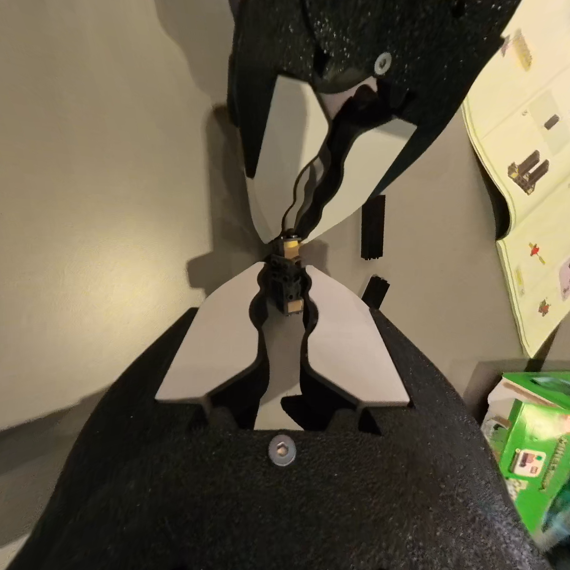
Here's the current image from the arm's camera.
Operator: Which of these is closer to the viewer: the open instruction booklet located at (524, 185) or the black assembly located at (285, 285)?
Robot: the black assembly
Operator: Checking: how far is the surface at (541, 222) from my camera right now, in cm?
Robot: 27.3 cm
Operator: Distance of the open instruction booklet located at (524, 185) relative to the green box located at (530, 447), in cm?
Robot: 26.6 cm
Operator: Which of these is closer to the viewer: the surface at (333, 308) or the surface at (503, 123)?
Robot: the surface at (333, 308)
